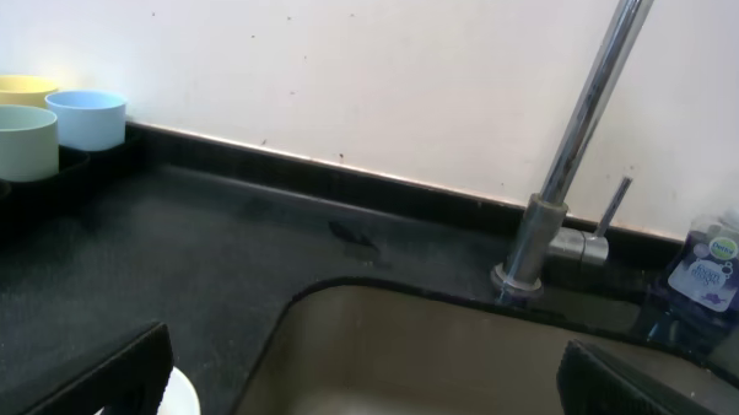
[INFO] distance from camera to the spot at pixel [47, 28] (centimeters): 49.7
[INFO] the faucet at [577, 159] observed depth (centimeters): 35.5
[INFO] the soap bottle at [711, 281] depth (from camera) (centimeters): 43.4
